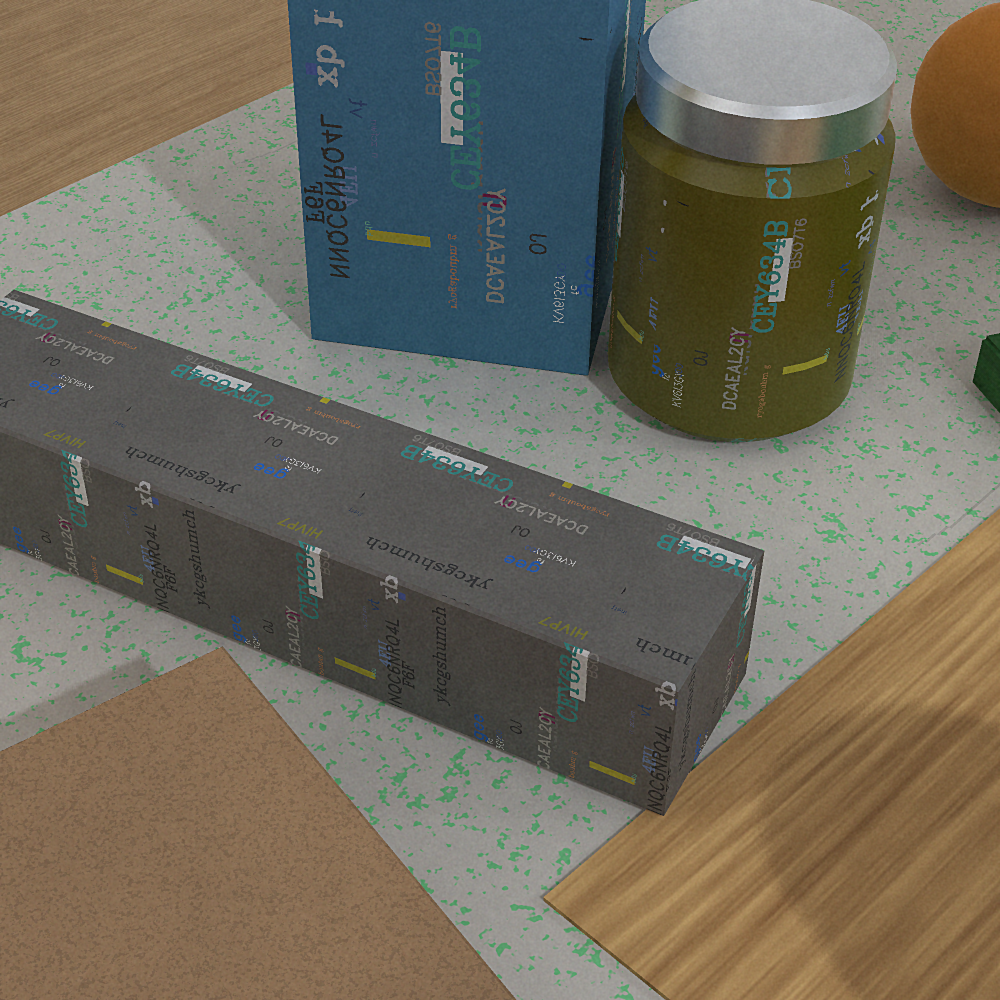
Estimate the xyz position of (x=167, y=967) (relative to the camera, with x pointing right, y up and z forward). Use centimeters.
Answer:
(-5.3, -7.5, 28.3)

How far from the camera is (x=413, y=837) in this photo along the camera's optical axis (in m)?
0.349

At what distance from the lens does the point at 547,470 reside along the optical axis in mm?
433

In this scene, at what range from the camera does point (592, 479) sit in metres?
0.430

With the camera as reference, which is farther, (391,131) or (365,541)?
(391,131)

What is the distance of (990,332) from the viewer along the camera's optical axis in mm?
478

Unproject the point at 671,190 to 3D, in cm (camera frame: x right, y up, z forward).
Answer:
(3.8, 6.9, 39.7)

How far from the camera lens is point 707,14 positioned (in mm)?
410

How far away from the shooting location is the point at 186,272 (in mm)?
495

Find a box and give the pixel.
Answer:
(373, 551)

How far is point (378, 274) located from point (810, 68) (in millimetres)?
123

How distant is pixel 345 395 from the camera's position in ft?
1.489

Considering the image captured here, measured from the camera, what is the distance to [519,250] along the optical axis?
0.439 metres

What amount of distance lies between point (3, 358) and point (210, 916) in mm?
161

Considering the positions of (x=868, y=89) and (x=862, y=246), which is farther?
(x=862, y=246)

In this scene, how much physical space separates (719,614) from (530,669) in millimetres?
38

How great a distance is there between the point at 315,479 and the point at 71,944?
0.117 metres
